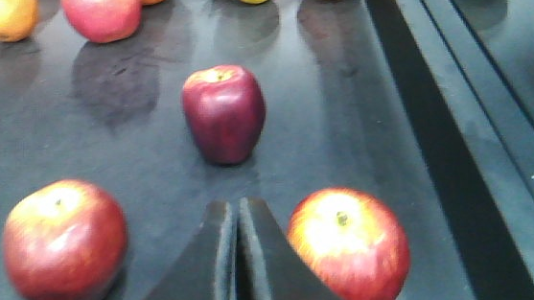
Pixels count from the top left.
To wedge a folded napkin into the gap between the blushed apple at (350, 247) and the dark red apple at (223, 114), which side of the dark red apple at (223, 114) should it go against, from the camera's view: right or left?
right
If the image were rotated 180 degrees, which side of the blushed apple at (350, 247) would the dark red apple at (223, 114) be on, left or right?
right
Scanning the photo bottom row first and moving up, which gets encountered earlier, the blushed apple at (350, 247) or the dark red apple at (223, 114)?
the blushed apple
